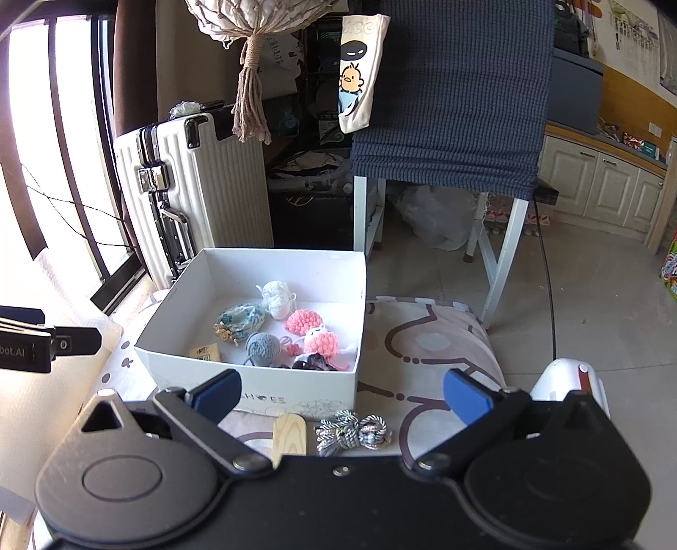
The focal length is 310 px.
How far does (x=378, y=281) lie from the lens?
957mm

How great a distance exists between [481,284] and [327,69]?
3.650 feet

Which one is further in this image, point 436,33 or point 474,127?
point 474,127

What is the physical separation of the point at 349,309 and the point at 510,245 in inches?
14.44

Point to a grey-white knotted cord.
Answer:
(353,431)

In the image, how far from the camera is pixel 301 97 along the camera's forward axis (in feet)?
3.746

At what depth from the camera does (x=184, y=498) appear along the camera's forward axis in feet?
0.135

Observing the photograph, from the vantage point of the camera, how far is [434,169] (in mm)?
538

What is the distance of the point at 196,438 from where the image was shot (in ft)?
0.198

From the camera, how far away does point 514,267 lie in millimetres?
1017

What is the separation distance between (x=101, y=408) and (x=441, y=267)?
1.029 m

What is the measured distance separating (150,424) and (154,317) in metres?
0.407

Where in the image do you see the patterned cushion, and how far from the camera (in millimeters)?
(427, 338), 531 millimeters

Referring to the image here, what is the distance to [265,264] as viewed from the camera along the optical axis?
0.553 metres

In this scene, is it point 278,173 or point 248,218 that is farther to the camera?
point 278,173

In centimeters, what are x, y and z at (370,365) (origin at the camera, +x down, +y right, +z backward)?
(11.4, 3.9, -48.6)

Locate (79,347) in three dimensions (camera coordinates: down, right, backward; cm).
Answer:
(3.4, -16.5, -14.2)

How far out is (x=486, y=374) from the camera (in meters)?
0.471

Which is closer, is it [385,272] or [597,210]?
[385,272]
